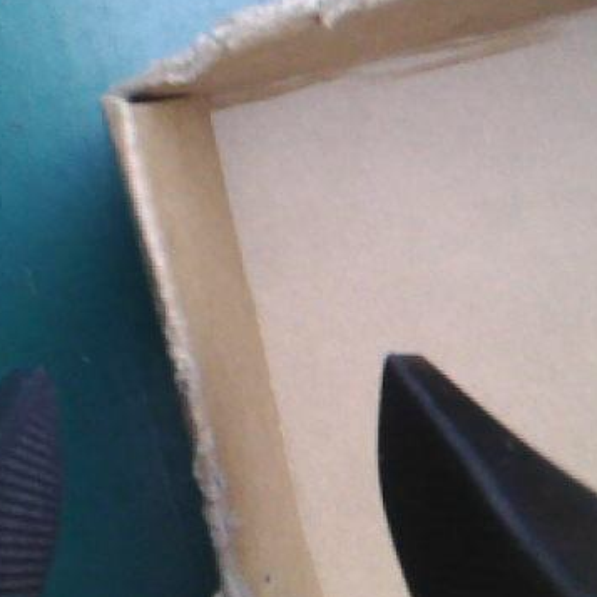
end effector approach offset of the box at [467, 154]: 12 cm
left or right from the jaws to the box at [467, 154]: Right
